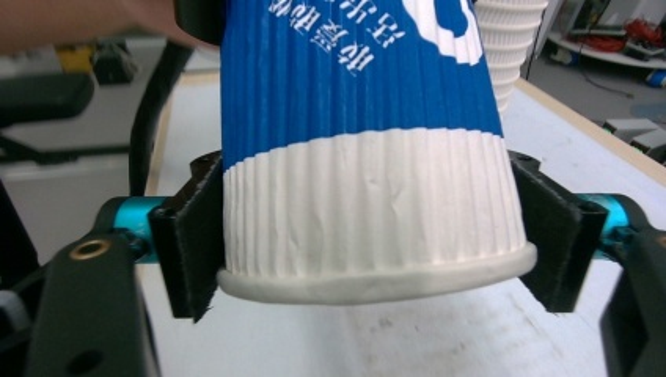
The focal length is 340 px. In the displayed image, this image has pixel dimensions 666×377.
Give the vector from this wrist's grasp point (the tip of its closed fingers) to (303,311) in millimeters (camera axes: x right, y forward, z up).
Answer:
(-28, 124, -77)

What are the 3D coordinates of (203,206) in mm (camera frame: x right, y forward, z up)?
(-32, 84, -4)

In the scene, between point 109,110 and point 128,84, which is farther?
point 128,84

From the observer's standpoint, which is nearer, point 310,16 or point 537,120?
point 310,16

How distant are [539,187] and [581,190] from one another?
329 millimetres

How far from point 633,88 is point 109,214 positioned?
2.92 metres

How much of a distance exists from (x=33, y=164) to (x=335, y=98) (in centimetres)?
170.5

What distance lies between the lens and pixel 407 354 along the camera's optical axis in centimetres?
21.6

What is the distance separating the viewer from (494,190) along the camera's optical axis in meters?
0.07

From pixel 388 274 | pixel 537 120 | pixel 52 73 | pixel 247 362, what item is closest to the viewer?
pixel 388 274

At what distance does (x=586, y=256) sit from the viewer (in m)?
0.08

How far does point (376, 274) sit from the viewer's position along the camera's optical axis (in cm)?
6.3

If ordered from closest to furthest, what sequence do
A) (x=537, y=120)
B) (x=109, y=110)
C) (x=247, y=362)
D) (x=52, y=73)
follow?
(x=247, y=362)
(x=52, y=73)
(x=537, y=120)
(x=109, y=110)

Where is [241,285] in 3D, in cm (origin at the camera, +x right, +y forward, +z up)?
(-2.0, 7.5, -2.1)

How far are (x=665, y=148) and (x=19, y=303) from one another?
6.023 ft

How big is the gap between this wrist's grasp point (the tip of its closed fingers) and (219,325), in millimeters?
165

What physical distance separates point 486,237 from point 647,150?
5.773 feet

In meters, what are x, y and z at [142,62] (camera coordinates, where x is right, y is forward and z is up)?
(-1.202, 2.143, 0.807)

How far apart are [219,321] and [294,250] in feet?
0.63

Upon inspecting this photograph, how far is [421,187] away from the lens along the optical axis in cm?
6.6

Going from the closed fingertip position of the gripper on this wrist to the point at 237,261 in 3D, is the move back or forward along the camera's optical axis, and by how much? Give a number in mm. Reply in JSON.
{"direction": "back", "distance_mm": 35}

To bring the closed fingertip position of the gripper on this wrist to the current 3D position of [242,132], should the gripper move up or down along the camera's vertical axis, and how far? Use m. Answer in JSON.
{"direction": "up", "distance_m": 0.021}

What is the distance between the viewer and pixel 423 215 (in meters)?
0.07

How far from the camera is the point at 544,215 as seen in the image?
83 millimetres

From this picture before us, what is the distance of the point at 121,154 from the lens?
1391 millimetres

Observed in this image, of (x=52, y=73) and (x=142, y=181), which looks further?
(x=52, y=73)

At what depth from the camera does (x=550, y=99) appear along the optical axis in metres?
0.54
